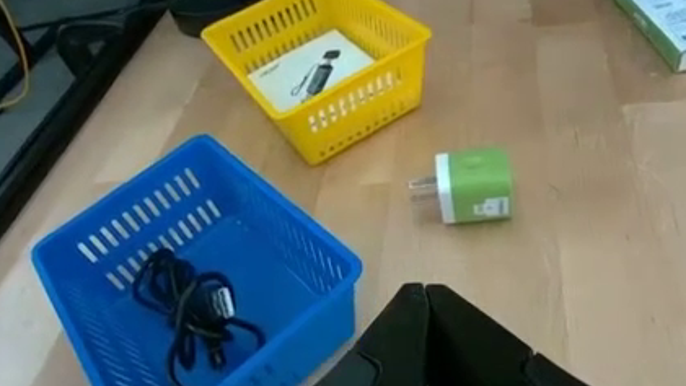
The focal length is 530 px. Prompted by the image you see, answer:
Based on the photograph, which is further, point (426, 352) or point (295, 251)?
point (295, 251)

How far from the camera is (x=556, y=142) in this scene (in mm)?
316

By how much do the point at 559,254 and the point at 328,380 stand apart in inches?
8.89

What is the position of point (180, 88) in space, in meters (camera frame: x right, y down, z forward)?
(-0.143, -0.091, 0.474)

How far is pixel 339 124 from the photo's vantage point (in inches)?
13.27

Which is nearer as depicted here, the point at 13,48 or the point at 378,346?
the point at 378,346

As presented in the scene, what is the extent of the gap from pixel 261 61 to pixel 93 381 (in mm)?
293

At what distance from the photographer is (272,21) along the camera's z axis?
0.43 metres

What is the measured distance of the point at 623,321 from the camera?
0.751 ft

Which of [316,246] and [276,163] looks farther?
[276,163]

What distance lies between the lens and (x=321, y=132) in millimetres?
333

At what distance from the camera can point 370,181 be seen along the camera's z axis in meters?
0.33

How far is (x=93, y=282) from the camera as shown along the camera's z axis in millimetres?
298

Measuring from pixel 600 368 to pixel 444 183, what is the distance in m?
0.11

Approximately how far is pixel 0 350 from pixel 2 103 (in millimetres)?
2831

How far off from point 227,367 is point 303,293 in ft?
0.18

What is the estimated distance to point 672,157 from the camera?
286 mm

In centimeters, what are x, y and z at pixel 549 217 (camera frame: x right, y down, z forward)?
(11.2, 1.3, 27.9)

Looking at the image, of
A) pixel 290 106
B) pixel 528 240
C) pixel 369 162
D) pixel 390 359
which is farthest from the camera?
pixel 290 106

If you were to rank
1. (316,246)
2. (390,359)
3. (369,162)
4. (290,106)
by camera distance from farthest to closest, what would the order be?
1. (290,106)
2. (369,162)
3. (316,246)
4. (390,359)

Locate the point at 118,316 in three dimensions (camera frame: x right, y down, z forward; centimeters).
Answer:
(-12.5, 6.9, 29.5)

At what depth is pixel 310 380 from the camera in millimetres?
248

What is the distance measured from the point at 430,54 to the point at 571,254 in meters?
0.21
